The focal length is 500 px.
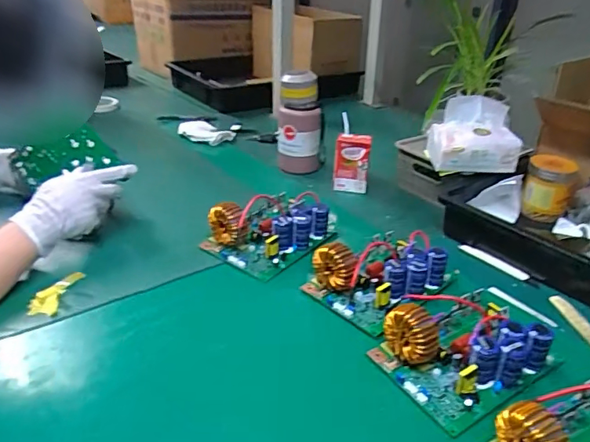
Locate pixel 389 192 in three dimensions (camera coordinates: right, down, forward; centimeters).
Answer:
(21.0, -6.4, 108.6)

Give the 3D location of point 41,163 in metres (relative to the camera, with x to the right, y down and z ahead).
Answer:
(-0.440, -0.100, 0.898)

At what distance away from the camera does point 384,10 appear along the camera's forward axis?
55.24 inches

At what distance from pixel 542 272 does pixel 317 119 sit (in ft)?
1.853

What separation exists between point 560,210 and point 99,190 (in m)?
0.810

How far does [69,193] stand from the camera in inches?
29.98

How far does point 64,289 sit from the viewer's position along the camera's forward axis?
2.222 ft

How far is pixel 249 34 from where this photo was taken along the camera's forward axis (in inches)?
80.35

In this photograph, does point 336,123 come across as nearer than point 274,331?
No

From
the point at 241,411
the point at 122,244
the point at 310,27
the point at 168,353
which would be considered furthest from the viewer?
the point at 310,27

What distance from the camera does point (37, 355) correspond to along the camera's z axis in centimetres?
58.8

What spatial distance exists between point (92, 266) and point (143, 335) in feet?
0.593

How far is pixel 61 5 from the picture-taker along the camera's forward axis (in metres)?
1.504

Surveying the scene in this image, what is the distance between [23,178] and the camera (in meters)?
0.913

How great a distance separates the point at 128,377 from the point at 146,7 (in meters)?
1.899

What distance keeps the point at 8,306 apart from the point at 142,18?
1833 mm

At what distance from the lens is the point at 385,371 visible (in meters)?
0.564

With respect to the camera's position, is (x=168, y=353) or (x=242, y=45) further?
(x=242, y=45)

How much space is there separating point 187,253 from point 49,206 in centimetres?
20.2

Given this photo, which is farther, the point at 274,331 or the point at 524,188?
the point at 524,188

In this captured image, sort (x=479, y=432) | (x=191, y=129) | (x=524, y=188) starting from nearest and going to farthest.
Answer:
(x=479, y=432), (x=524, y=188), (x=191, y=129)

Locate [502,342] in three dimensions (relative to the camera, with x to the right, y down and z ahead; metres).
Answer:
(0.230, 0.135, 0.533)

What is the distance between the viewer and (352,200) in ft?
3.313
